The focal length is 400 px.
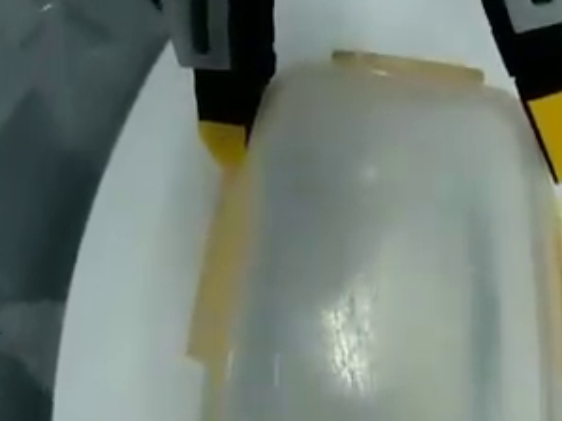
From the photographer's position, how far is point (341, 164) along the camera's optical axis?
162 millimetres

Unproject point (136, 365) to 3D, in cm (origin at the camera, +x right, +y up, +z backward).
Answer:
(-7.3, -6.9, -17.4)

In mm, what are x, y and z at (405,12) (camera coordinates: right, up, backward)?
(87, 167, -287)

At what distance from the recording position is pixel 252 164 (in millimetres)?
160

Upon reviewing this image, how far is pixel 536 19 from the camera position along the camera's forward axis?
0.084 m

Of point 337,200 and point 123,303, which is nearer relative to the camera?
point 337,200

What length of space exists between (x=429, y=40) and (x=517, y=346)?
0.235 metres

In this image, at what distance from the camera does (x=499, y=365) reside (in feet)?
0.370

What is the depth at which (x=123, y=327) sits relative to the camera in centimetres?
18.3

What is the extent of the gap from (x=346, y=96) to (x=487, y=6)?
0.088 meters

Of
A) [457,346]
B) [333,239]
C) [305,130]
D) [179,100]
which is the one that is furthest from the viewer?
[179,100]

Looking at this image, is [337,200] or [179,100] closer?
[337,200]

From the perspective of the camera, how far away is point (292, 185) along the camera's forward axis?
159mm

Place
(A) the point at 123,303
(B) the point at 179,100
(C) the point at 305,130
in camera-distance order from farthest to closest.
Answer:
(B) the point at 179,100, (A) the point at 123,303, (C) the point at 305,130

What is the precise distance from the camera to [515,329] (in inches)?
4.65

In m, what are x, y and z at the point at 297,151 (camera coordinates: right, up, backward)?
(0.006, 0.024, -0.164)

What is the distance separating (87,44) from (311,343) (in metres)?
0.289

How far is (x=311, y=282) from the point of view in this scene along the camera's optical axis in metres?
0.142

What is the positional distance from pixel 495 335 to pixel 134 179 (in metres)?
0.204

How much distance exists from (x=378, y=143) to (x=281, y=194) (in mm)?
46

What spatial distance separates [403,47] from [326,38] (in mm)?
55

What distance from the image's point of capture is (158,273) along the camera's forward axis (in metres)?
0.195

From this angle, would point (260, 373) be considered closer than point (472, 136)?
Yes
